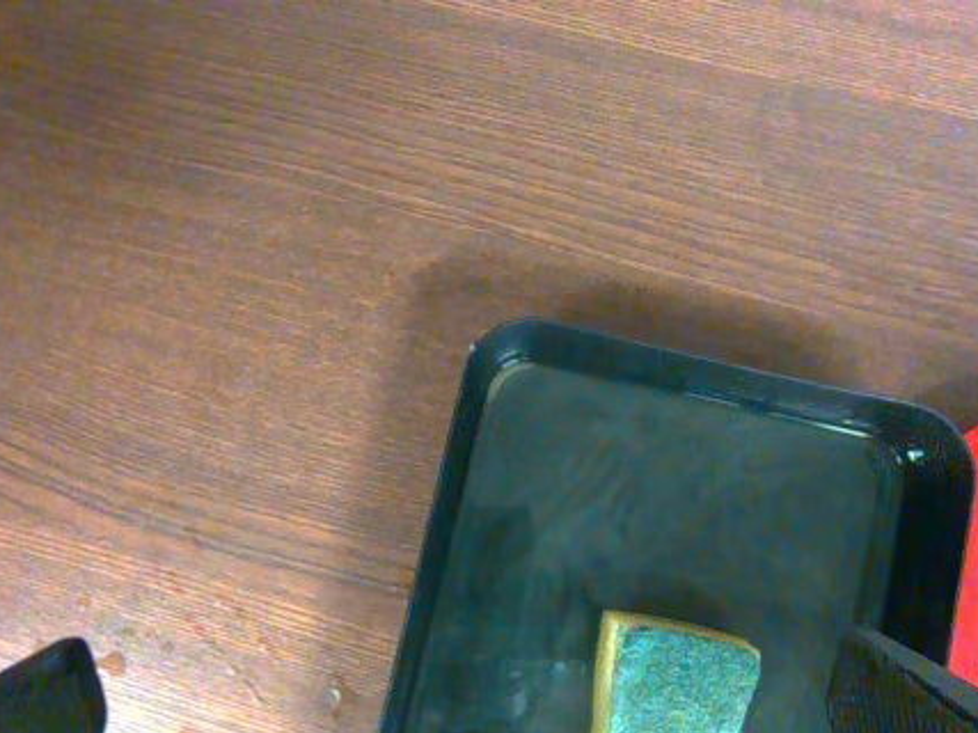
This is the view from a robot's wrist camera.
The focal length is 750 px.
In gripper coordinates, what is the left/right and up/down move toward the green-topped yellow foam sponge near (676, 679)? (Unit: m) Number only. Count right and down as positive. (0.075, 0.132)
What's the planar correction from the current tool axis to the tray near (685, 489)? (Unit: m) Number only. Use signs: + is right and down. (0.088, 0.090)
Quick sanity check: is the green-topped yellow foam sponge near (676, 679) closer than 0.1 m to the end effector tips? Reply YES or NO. NO.
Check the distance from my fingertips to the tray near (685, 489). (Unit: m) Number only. 0.228
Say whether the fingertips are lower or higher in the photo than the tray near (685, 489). Lower.
